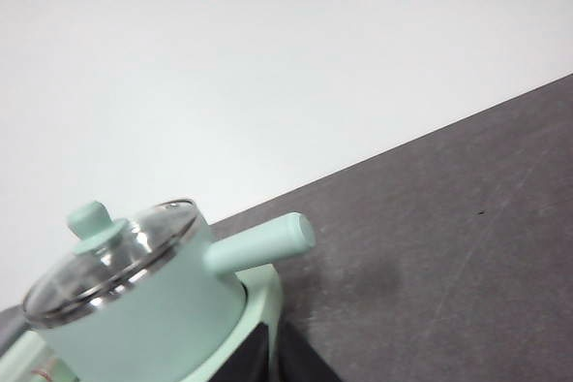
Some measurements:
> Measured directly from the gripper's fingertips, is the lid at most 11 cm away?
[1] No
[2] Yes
1
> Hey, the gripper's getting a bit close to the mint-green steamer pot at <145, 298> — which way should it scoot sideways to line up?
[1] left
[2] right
1
